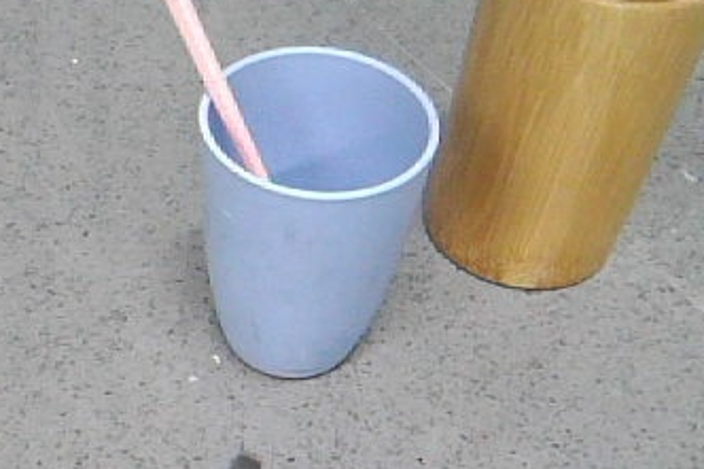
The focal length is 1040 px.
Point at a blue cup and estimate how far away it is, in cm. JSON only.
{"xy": [302, 242], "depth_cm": 32.9}
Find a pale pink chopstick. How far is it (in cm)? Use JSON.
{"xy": [194, 39], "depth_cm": 32.7}
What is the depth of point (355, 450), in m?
0.383
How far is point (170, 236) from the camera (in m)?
0.454
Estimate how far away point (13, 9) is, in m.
0.564
